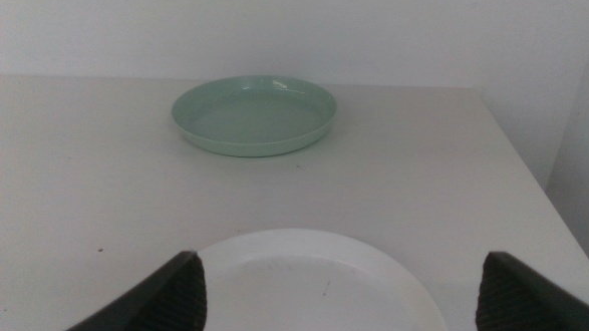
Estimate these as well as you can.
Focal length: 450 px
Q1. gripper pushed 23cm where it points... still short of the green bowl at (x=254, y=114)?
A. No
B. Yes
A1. B

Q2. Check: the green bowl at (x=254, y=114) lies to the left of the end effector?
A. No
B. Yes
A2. B

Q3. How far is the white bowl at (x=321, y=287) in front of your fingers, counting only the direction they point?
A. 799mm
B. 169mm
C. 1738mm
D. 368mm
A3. B

